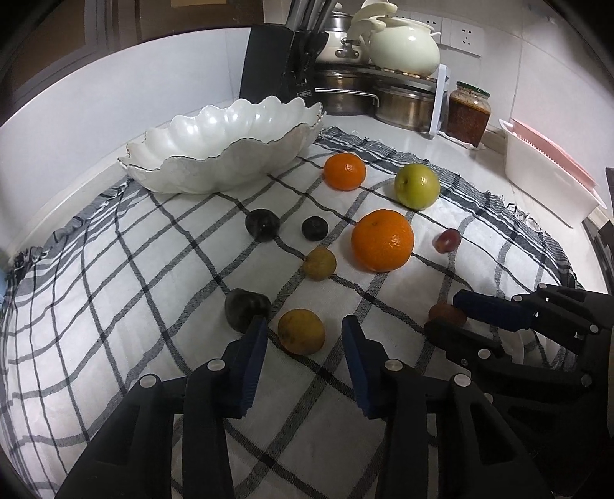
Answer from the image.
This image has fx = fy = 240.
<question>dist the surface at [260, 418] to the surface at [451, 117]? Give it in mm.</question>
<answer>approximately 609mm</answer>
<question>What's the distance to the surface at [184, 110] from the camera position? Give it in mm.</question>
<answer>approximately 362mm</answer>
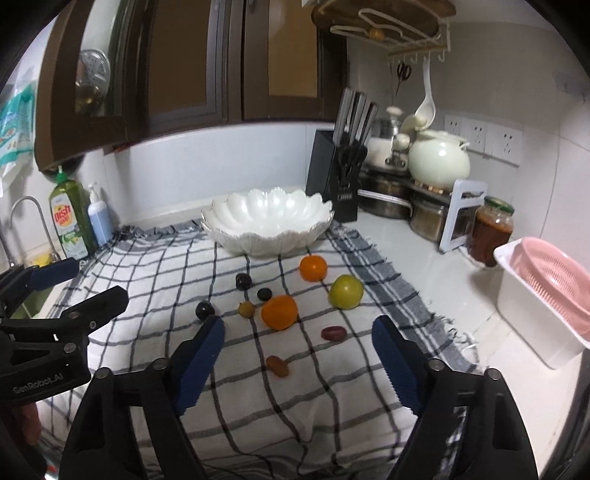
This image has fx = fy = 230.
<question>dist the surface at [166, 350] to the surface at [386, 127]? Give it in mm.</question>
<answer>approximately 678mm</answer>
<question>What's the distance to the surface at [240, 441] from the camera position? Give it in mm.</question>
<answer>approximately 153mm</answer>
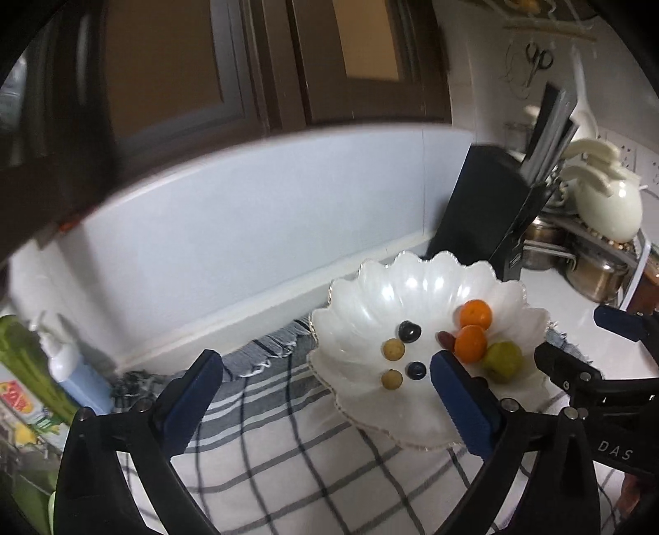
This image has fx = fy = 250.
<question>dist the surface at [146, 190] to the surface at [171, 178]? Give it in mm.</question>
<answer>approximately 33mm</answer>
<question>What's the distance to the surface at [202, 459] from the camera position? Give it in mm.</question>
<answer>approximately 204mm</answer>
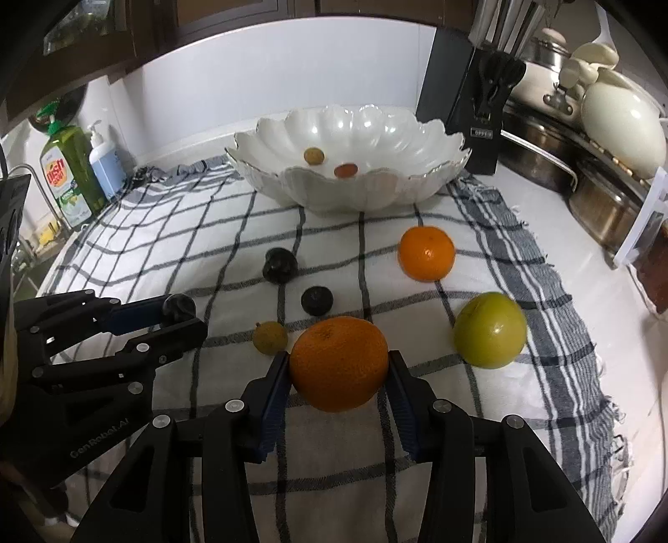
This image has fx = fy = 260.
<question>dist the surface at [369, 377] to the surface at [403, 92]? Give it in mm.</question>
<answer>approximately 506mm</answer>
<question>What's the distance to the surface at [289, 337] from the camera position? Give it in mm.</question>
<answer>approximately 169mm</answer>
